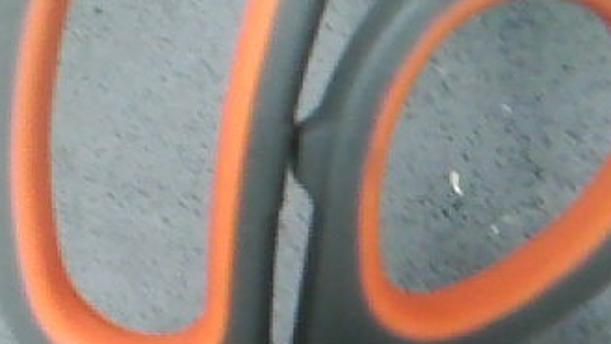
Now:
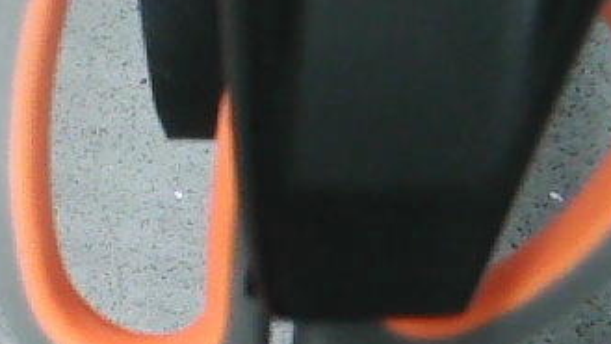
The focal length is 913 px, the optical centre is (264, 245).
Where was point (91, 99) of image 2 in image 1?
hidden
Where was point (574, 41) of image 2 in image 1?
moved
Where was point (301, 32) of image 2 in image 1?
moved
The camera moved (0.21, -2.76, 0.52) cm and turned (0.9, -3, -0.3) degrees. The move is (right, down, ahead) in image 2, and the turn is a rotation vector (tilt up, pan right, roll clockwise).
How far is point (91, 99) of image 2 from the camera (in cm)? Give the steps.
Match in image 1: hidden, so can't triangulate
Depth by eye: about 48.8 cm
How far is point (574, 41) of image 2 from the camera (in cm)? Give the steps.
Match in image 1: it moved, so can't triangulate
Depth by eye: about 6.6 cm
